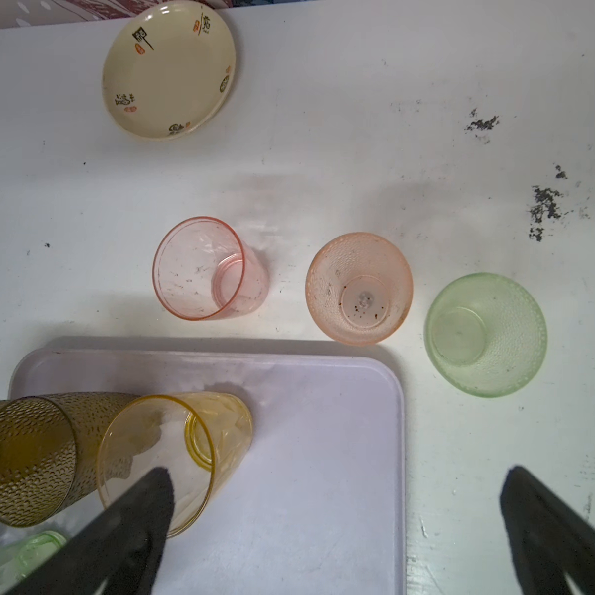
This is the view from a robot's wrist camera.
Which is in closer range of the fingertips, the cream plate seen at (172, 56) or the tray seen at (298, 527)?
Answer:
The tray
